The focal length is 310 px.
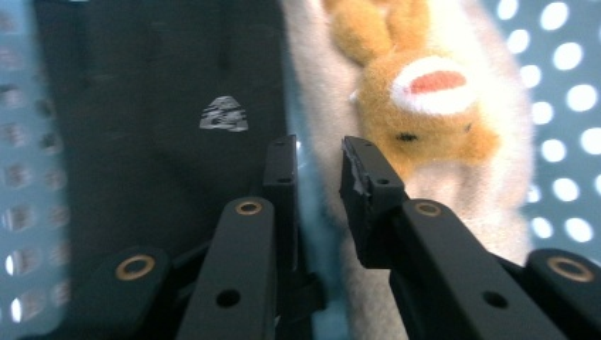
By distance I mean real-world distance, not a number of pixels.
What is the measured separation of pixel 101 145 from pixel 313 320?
11.0 centimetres

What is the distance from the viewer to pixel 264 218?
0.072 metres

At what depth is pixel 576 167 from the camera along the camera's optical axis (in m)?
0.108

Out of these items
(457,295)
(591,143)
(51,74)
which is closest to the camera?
(457,295)

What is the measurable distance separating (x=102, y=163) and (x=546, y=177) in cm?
17.1

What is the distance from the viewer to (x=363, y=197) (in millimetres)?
85

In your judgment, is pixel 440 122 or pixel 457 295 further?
pixel 440 122

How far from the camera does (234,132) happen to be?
4.73 inches

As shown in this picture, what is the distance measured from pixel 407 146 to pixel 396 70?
0.089 feet

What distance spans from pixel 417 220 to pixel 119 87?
4.50 inches

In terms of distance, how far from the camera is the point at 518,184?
4.58 inches

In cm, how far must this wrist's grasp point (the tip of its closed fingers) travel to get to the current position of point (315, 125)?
2.3

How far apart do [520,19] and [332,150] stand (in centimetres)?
8.9

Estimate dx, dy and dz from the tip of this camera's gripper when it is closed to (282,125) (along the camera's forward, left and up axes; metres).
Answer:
(0.019, 0.017, 0.021)

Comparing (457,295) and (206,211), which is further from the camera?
(206,211)

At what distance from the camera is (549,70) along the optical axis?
11.1 centimetres

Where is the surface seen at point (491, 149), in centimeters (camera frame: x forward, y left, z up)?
(12.5, -7.8, 0.8)

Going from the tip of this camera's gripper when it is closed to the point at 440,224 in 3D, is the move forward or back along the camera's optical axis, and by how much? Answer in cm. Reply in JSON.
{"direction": "back", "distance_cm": 4.1}

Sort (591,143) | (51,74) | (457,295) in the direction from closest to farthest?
(457,295) < (591,143) < (51,74)

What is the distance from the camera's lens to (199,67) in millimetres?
120

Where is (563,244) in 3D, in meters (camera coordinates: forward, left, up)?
(0.117, -0.101, -0.028)

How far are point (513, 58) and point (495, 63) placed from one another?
0.014 metres

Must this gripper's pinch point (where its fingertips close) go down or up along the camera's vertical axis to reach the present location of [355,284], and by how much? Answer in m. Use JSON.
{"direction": "down", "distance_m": 0.039}

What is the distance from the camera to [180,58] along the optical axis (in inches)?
4.70

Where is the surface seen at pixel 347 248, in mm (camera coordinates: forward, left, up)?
(120, -18, -31)

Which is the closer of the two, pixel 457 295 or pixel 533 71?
pixel 457 295

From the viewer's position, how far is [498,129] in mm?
124
